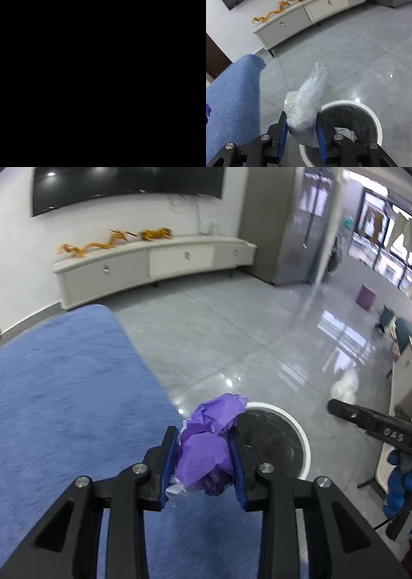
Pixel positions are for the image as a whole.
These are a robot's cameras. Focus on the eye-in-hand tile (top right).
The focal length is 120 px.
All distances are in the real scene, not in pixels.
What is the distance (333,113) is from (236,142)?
0.317m

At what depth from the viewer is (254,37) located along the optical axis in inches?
56.30

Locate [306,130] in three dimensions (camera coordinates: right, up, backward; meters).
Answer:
(-0.002, -0.045, -0.106)

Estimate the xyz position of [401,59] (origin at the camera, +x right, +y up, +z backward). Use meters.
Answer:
(0.685, 0.180, -0.659)

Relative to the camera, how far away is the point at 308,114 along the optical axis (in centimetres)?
11.0

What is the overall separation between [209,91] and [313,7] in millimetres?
1326

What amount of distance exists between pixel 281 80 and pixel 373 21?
121.9cm

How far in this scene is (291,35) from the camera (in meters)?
1.310

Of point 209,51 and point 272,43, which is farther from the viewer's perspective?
point 209,51

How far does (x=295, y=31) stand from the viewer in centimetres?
130.5

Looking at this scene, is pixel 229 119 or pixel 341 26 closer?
pixel 229 119

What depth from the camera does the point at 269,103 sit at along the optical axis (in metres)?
0.909

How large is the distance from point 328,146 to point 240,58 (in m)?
0.506

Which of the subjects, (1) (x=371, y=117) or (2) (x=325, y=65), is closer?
(1) (x=371, y=117)

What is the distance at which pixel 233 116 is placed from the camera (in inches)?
8.58

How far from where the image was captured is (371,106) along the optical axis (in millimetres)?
580

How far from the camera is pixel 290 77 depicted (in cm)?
100.7
